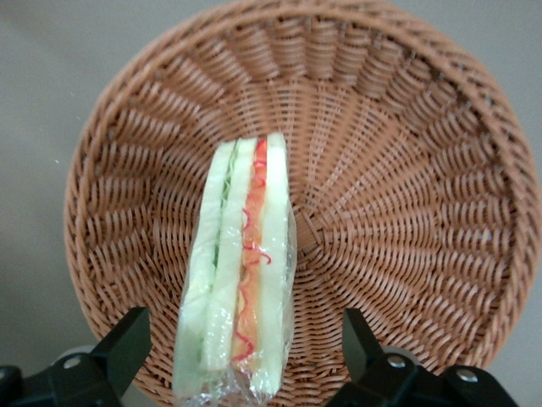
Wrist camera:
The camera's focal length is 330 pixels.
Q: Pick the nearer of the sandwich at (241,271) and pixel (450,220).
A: Looks like the sandwich at (241,271).
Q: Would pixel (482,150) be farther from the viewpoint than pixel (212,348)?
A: Yes.
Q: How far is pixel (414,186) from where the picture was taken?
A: 234 mm from the camera.
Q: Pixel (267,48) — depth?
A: Estimated at 203 mm.
